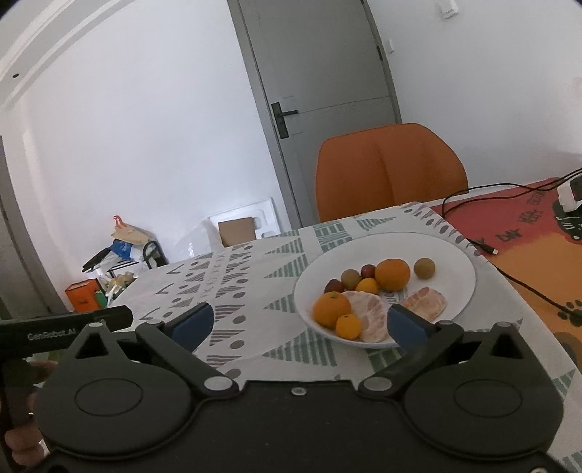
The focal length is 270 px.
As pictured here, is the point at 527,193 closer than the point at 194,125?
Yes

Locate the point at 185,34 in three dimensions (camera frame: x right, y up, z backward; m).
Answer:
(-0.768, 1.401, -1.325)

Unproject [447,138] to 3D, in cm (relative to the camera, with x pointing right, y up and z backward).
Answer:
(73.7, 50.7, -113.7)

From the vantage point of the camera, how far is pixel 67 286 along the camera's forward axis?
6.510ft

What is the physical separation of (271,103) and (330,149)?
1.006 metres

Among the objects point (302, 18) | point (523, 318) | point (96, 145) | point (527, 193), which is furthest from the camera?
point (96, 145)

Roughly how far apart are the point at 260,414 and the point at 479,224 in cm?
49.5

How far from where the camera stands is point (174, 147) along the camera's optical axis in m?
1.640

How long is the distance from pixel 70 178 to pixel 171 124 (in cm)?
109.3

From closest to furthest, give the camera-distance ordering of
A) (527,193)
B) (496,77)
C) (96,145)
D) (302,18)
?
(527,193), (496,77), (302,18), (96,145)

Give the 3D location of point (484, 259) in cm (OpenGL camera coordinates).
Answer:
(23.6, -2.4, -28.6)

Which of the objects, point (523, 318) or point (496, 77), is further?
point (496, 77)

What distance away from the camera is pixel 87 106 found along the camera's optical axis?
1444 millimetres

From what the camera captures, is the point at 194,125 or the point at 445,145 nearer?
the point at 445,145

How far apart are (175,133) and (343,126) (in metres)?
1.123

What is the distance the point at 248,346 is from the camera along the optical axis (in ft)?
0.968

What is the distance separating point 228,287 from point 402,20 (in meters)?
1.549

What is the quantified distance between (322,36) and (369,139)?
114.8 cm

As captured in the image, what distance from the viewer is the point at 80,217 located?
1.772 meters

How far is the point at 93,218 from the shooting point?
5.861 ft

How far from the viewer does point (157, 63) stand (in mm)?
1392

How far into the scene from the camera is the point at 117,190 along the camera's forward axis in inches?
67.81

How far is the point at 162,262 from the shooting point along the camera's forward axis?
1.894 m
